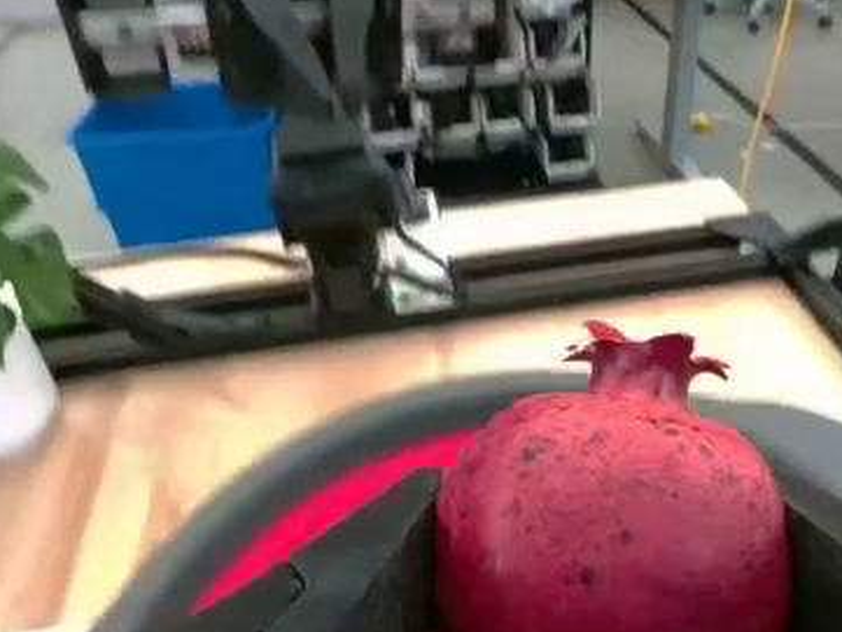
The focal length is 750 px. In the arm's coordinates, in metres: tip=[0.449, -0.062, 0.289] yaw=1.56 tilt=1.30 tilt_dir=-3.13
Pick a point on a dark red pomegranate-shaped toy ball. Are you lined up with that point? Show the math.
Dark red pomegranate-shaped toy ball: at (612, 544)
Going straight down, the gripper lands at: (589, 494)
Error right in the image ≈ 0.000 m
Error up in the image ≈ -0.024 m
Image right, in the arm's axes = (cos(yaw), sin(yaw)) = (cos(1.56), sin(1.56)) = (0.011, 1.000)
Image up, in the arm's axes = (-sin(yaw), cos(yaw)) = (-1.000, 0.011)
Move = error right * image right + error up * image up = 0.000 * (0.011, 1.000) + (-0.024) * (-1.000, 0.011) = (0.024, 0.000) m
New position = tip + move = (0.449, -0.062) + (0.024, 0.000) = (0.473, -0.062) m
Length of the move = sqrt(0.024^2 + 0.000^2) = 0.024 m
Lined up (within 0.02 m)? 0.024 >= 0.02, so no
